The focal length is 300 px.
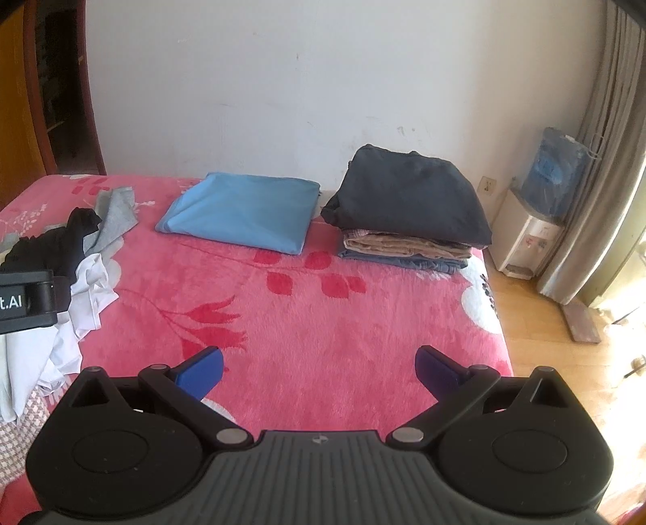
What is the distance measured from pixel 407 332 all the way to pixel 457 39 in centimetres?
119.2

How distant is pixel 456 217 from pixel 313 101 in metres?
0.989

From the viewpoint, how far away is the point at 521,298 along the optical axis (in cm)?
118.8

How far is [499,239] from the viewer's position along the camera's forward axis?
1271 millimetres

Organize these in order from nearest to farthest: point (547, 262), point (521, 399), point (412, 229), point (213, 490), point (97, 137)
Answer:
point (213, 490) < point (521, 399) < point (412, 229) < point (547, 262) < point (97, 137)

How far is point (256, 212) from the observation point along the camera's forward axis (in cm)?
60.1

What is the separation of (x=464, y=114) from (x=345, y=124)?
540mm

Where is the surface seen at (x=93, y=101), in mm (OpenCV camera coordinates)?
(-1336, -1031, 1154)

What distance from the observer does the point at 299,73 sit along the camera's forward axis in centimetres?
107.0

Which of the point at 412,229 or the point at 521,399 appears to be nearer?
the point at 521,399

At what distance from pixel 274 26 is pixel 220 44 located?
0.856 ft

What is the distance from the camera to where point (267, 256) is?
550mm

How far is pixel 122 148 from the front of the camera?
138.5 cm

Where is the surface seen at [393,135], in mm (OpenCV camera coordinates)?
(325, -635, 1220)

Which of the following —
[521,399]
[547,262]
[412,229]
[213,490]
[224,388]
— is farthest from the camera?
[547,262]

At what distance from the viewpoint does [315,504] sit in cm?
4.1

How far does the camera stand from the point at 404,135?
1.210m

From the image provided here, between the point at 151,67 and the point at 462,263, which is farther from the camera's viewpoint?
the point at 151,67

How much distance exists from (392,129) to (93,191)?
118.2 centimetres

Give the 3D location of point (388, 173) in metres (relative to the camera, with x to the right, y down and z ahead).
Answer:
(0.124, -0.190, 0.523)

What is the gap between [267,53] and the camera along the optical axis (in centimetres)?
101.4

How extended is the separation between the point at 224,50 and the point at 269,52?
0.214 m
